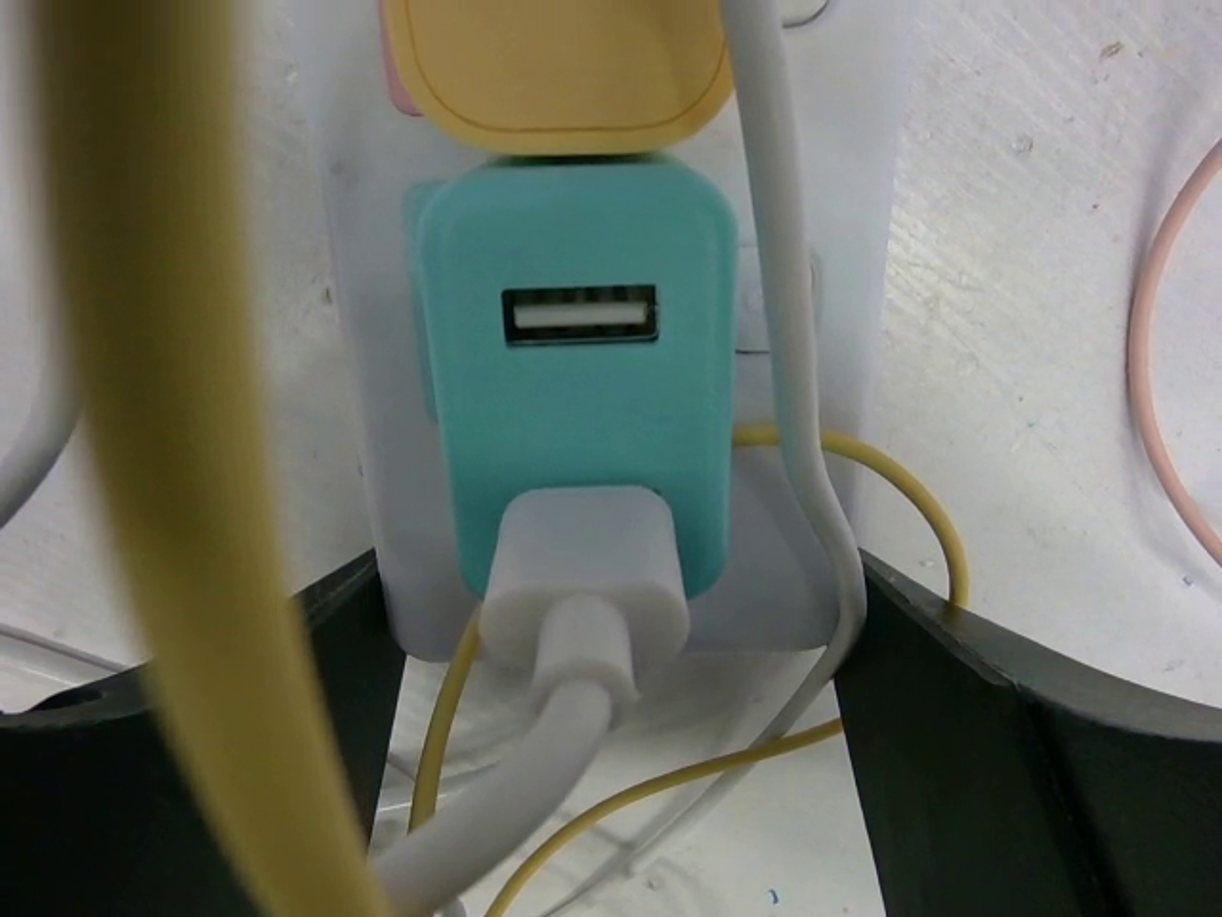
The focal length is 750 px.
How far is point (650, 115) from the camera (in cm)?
8.3
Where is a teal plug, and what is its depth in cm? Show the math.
Pixel: (575, 285)
Edge pixels: (430, 377), (732, 377)
Size in pixels = 732 − 430 = 302 px
Real size ≈ 3.7 cm
Distance = focal length × real size ÷ size in pixels = 750 × 3.7 ÷ 302 = 9.2 cm
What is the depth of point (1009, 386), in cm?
13.2
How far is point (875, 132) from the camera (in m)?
0.101
